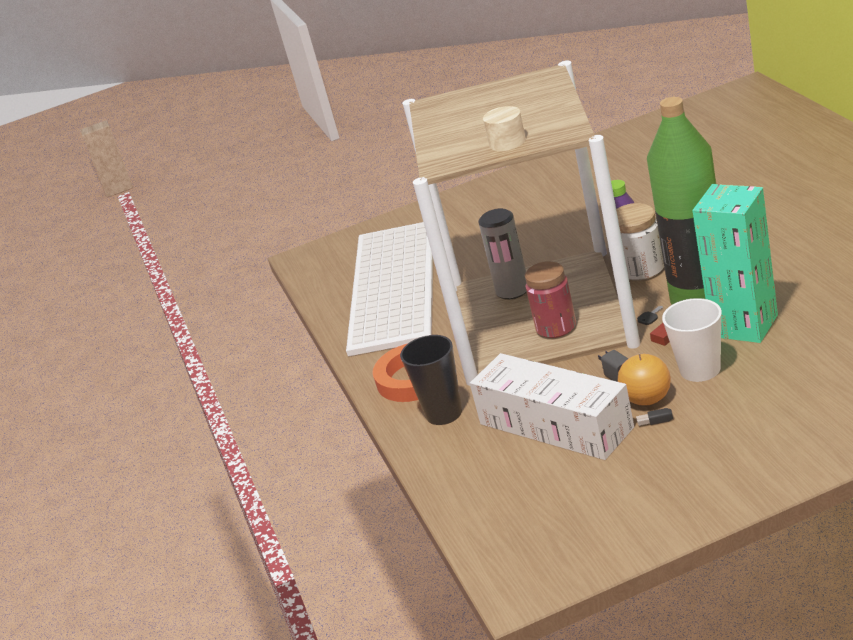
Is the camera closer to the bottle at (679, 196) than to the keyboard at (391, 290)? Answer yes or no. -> yes
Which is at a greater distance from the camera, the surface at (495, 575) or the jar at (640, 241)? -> jar at (640, 241)
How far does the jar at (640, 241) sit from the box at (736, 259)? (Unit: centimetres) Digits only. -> 24
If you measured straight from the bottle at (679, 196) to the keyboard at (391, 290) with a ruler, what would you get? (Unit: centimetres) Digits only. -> 53
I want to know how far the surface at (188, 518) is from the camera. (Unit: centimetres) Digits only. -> 337
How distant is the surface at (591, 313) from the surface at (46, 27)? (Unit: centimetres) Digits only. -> 472
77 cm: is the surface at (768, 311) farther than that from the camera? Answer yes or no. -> yes
